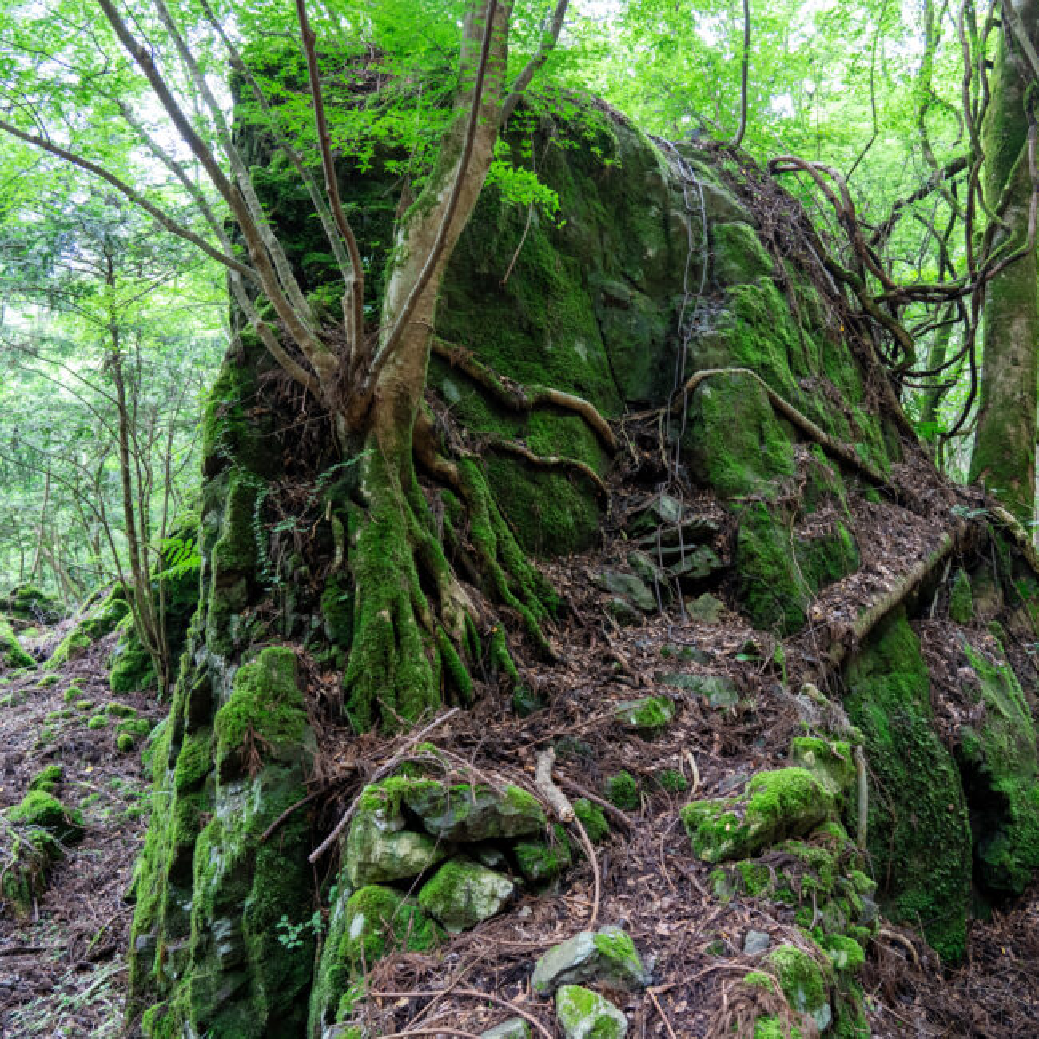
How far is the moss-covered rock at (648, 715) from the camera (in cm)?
443.0
